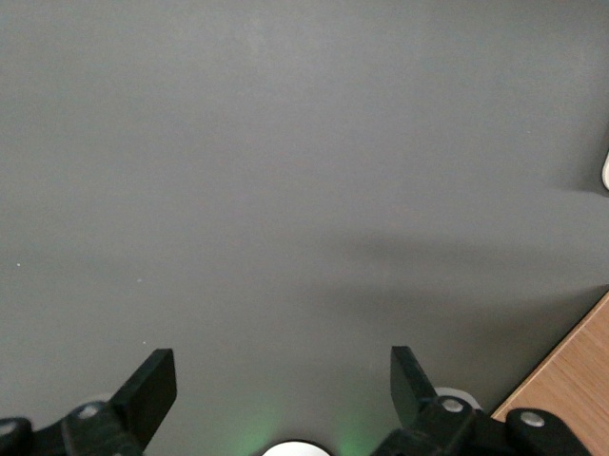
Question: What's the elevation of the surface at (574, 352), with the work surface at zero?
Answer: 4.4 cm

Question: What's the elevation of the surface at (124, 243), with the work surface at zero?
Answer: 0.0 cm

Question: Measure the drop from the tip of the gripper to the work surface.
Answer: 37.0 cm

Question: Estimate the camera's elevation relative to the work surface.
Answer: 51.2 cm

